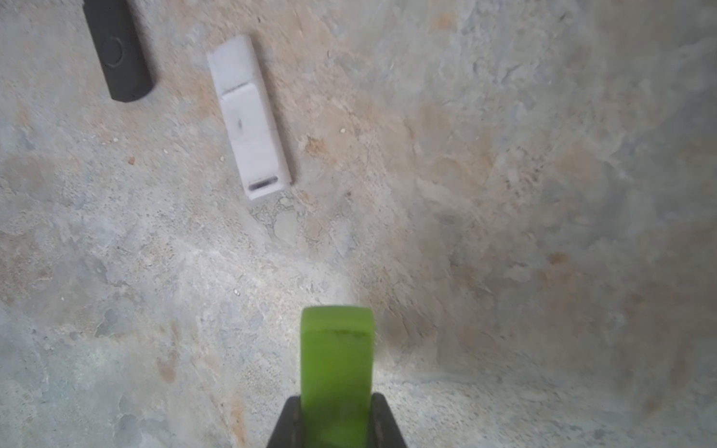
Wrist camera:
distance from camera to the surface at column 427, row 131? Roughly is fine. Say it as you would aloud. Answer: Five inches.
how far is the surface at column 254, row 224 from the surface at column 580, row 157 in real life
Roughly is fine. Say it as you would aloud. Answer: Five inches.
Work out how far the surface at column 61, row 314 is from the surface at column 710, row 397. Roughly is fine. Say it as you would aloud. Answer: Eleven inches.
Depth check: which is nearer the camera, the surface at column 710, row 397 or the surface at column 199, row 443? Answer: The surface at column 710, row 397.
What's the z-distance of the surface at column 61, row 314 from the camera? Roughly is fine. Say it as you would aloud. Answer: Six inches.
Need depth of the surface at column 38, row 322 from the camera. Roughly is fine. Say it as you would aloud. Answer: Six inches.
